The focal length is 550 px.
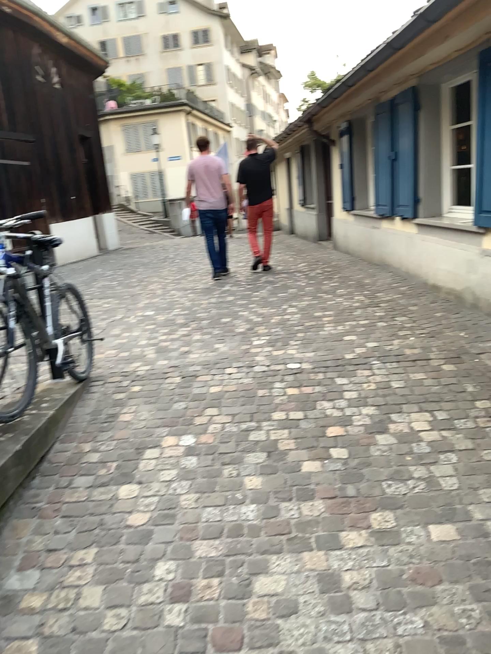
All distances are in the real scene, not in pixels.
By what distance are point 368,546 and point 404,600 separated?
0.85 ft

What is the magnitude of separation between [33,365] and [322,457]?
1455 millimetres

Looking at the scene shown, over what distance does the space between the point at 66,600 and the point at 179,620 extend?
1.37ft

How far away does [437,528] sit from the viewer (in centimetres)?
203

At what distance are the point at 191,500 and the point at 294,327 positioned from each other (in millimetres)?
2418

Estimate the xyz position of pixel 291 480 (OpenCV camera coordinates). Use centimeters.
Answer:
(20, 68, 241)

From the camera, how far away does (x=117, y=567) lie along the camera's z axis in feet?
6.49

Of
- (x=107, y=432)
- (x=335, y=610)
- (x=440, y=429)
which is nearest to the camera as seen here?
(x=335, y=610)

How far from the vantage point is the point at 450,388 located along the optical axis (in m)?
3.11

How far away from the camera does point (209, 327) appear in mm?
4746

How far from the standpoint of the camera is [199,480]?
8.09ft

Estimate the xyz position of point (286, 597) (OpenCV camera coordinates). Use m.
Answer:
(0.13, 0.89, 1.78)

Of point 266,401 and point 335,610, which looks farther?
point 266,401

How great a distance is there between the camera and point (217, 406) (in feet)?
10.4

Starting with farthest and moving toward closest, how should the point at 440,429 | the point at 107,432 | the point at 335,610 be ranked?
the point at 107,432, the point at 440,429, the point at 335,610

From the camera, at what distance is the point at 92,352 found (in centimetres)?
342

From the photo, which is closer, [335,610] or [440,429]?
[335,610]

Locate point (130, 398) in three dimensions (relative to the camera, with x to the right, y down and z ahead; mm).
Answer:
(-720, 456, 3389)

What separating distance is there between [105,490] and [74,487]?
0.51 ft

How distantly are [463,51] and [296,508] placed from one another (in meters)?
3.77

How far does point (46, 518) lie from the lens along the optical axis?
2.30 metres

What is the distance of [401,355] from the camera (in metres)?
3.69
